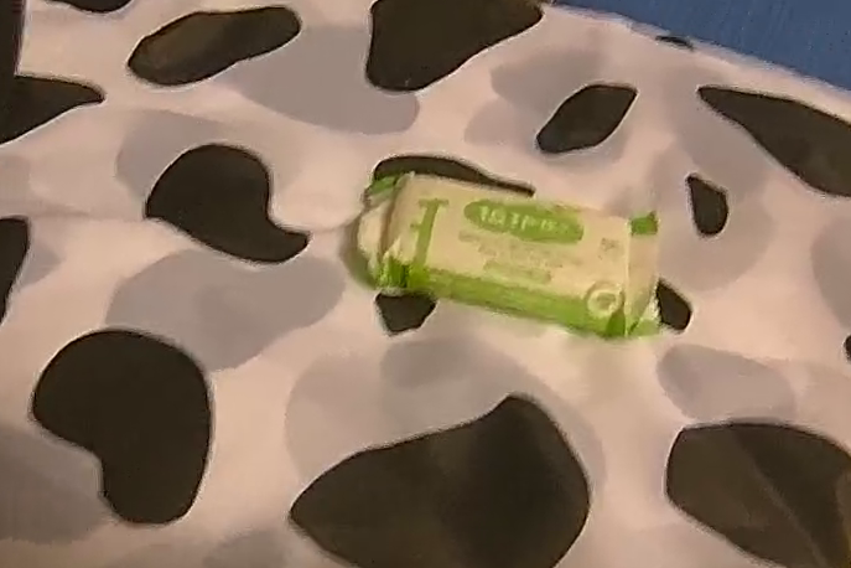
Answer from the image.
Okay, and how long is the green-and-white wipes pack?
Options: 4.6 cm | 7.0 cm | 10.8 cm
10.8 cm
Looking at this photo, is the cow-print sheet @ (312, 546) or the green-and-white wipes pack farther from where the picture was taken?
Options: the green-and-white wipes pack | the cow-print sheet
the green-and-white wipes pack
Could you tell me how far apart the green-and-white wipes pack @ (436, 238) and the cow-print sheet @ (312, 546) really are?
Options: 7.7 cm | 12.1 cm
12.1 cm
